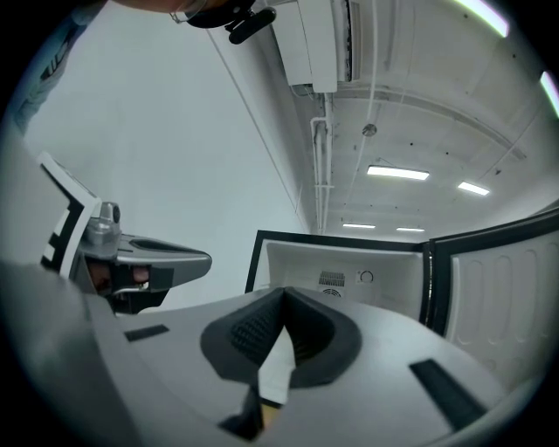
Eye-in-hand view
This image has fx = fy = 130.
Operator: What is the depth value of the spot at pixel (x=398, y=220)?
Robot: 4153 mm.
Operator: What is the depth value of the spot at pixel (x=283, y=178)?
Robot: 1658 mm.
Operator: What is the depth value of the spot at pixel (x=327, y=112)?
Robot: 1242 mm.
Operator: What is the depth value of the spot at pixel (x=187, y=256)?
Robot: 121 mm.
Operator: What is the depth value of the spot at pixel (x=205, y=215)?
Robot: 601 mm.
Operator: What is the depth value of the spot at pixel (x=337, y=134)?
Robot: 2219 mm.
